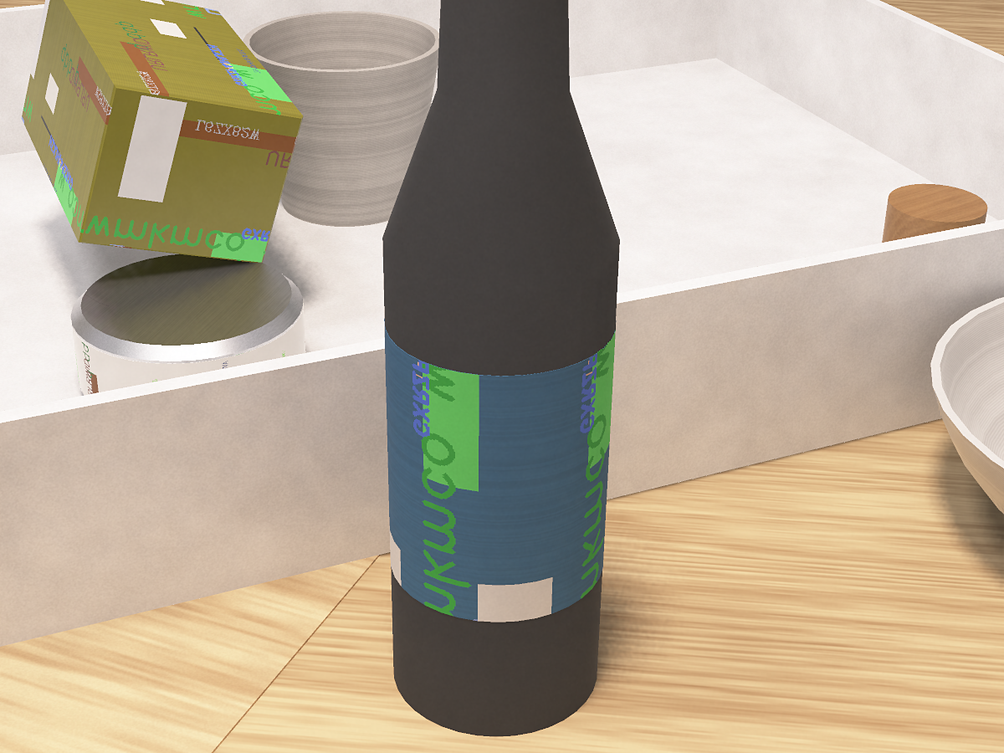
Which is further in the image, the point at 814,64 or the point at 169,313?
the point at 814,64

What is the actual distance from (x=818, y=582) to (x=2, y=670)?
251 mm

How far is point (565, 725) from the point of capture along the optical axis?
1.489 ft

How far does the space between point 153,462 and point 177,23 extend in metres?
0.253

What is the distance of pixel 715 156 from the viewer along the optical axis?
2.707 feet

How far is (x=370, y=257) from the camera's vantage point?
2.341ft

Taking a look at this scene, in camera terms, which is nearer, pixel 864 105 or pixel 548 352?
pixel 548 352

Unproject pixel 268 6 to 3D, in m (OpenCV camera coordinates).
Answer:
(-0.121, -0.191, 0.835)

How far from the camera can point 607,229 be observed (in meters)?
0.397

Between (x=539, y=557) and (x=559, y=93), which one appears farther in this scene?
(x=539, y=557)

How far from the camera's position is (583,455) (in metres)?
0.416

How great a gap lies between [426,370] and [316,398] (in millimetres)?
94

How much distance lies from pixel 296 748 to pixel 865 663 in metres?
0.169

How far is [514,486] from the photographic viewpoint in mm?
409

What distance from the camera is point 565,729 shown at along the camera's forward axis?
0.453m

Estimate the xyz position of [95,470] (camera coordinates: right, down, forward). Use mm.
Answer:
(-117, 27, 466)

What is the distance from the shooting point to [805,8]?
869 millimetres
